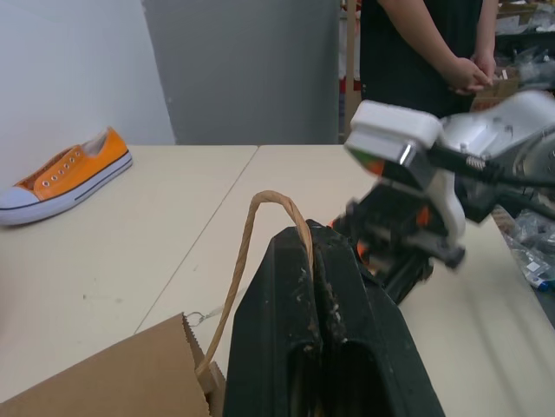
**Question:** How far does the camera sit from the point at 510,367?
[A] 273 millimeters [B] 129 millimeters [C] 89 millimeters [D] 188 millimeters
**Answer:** [A]

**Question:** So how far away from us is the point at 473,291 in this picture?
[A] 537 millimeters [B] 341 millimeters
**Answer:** [B]

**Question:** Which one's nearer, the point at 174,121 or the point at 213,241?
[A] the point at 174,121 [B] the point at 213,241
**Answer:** [B]

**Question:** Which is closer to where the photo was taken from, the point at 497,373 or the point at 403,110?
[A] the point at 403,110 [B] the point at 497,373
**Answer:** [A]

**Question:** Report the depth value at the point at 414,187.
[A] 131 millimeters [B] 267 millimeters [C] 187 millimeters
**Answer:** [C]

